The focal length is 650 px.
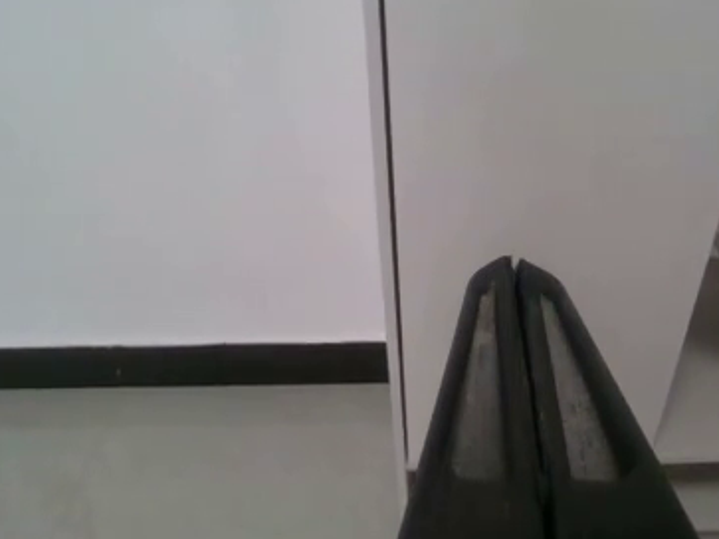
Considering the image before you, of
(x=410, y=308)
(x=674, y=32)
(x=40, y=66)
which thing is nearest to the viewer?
(x=674, y=32)

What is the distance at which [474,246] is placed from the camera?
393 millimetres

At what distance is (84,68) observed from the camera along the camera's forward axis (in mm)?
587

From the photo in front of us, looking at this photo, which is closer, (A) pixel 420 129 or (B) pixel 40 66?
(A) pixel 420 129

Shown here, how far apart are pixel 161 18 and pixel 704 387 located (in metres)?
0.574

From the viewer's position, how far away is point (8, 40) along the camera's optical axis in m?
0.581

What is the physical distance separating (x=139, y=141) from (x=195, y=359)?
0.785ft

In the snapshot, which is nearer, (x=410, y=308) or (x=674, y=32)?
(x=674, y=32)

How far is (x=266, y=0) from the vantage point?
0.544 meters

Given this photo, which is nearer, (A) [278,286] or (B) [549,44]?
(B) [549,44]

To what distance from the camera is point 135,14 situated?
561mm

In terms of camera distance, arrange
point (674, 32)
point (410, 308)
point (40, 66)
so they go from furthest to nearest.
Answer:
point (40, 66)
point (410, 308)
point (674, 32)

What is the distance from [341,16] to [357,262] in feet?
0.758

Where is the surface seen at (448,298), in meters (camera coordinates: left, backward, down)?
(-0.058, -0.414, 0.019)

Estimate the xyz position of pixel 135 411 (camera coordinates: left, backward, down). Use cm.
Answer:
(24.1, -73.1, 15.6)

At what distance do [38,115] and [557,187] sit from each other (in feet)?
1.535

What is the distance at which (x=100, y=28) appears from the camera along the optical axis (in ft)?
1.868

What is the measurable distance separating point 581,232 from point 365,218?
0.924 ft

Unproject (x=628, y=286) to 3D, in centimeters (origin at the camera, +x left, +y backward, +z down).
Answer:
(-17.7, -40.3, 1.1)

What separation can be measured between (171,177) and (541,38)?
40.5cm

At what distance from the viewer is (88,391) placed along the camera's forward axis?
2.477ft

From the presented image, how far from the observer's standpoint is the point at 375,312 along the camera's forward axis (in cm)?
68.9

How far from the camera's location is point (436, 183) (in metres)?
0.371
